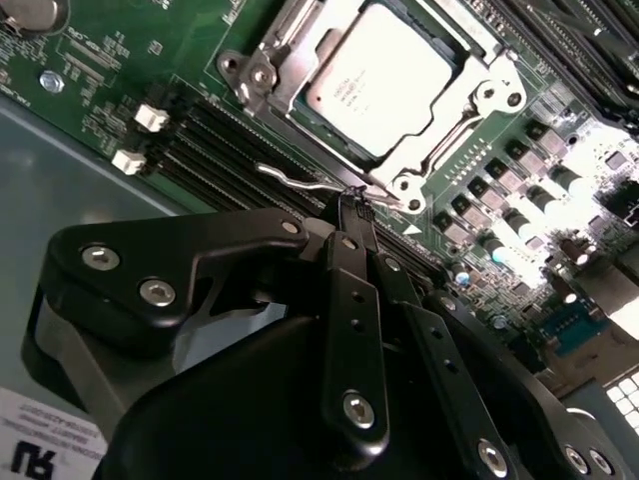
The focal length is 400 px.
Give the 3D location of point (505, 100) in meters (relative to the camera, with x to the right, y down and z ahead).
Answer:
(0.072, -0.053, 0.150)

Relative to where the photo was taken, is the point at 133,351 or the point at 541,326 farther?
the point at 541,326

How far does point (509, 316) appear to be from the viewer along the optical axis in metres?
0.205

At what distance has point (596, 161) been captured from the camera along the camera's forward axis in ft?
0.539

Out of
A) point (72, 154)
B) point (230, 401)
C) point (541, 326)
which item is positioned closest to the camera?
point (230, 401)

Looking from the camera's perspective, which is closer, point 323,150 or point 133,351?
point 133,351

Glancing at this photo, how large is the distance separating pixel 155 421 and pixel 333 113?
0.397ft

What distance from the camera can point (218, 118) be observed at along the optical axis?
15.4 cm

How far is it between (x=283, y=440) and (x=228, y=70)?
0.133 meters

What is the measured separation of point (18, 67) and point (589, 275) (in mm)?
260

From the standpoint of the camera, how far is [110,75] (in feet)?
0.491

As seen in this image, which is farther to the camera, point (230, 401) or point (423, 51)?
point (423, 51)

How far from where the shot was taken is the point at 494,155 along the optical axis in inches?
6.43

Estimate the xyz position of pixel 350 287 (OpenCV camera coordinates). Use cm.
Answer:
(0.8, 1.2, 9.6)

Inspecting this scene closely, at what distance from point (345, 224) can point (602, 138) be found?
0.377 feet

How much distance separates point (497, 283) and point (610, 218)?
2.22 inches

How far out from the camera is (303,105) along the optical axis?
0.493 ft

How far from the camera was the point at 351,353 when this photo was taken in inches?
2.93

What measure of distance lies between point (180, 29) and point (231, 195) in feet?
0.215

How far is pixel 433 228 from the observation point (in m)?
0.180

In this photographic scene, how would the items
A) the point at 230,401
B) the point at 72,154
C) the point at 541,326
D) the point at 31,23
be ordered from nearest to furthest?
1. the point at 230,401
2. the point at 31,23
3. the point at 72,154
4. the point at 541,326

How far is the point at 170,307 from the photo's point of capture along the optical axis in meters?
0.070

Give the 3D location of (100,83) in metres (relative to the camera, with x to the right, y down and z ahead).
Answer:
(-0.084, -0.060, 0.151)
